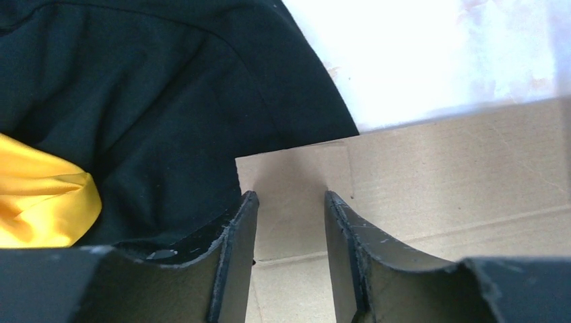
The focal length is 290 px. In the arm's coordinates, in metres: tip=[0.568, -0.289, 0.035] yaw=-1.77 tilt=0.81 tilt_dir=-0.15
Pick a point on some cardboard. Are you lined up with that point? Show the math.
Cardboard: pixel (456, 182)
Going straight down, the gripper lands at: (290, 199)
Gap right in the picture: about 0.087 m
Gap up in the picture: about 0.008 m
Picture right, in the arm's axes = (cos(yaw), sin(yaw)) = (cos(-1.77), sin(-1.77)) = (-0.198, -0.980)
Picture up, in the arm's axes = (-sin(yaw), cos(yaw)) = (0.980, -0.198)
Move = gap right * picture right + gap up * picture up = 0.087 * (-0.198, -0.980) + 0.008 * (0.980, -0.198) = (-0.009, -0.087) m
Target = tip + move = (0.568, -0.289) + (-0.009, -0.087) = (0.559, -0.376) m
Distance to move = sqrt((-0.009)^2 + (-0.087)^2) = 0.087 m
Lined up (within 0.02 m)? 0.087 >= 0.02, so no
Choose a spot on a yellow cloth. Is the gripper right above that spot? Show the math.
Yellow cloth: pixel (50, 201)
Going straight down, the gripper lands at: (290, 199)
Gap right in the picture: about -0.099 m
Gap up in the picture: about 0.005 m
Picture right, in the arm's axes = (cos(yaw), sin(yaw)) = (cos(-1.77), sin(-1.77)) = (-0.198, -0.980)
Picture up, in the arm's axes = (-sin(yaw), cos(yaw)) = (0.980, -0.198)
Move = gap right * picture right + gap up * picture up = -0.099 * (-0.198, -0.980) + 0.005 * (0.980, -0.198) = (0.025, 0.096) m
Target = tip + move = (0.568, -0.289) + (0.025, 0.096) = (0.593, -0.193) m
Distance to move = sqrt(0.025^2 + 0.096^2) = 0.099 m
Lined up (within 0.02 m)? 0.099 >= 0.02, so no
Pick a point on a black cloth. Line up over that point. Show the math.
Black cloth: pixel (157, 87)
Going straight down, the gripper lands at: (290, 199)
Gap right in the picture: about -0.063 m
Gap up in the picture: about 0.055 m
Picture right, in the arm's axes = (cos(yaw), sin(yaw)) = (cos(-1.77), sin(-1.77)) = (-0.198, -0.980)
Picture up, in the arm's axes = (-sin(yaw), cos(yaw)) = (0.980, -0.198)
Move = gap right * picture right + gap up * picture up = -0.063 * (-0.198, -0.980) + 0.055 * (0.980, -0.198) = (0.066, 0.051) m
Target = tip + move = (0.568, -0.289) + (0.066, 0.051) = (0.634, -0.238) m
Distance to move = sqrt(0.066^2 + 0.051^2) = 0.083 m
Already lined up (within 0.02 m)? 0.083 >= 0.02, so no
